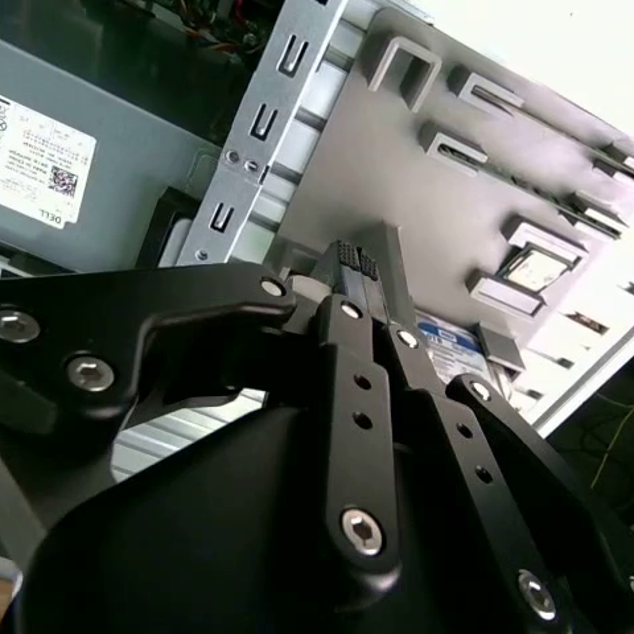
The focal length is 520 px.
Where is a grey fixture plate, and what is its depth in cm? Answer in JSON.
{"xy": [369, 175], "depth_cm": 34.8}
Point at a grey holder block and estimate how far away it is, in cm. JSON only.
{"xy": [425, 66], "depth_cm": 28.1}
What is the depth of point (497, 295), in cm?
38.4
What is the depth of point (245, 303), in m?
0.105
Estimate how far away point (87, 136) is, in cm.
18.9
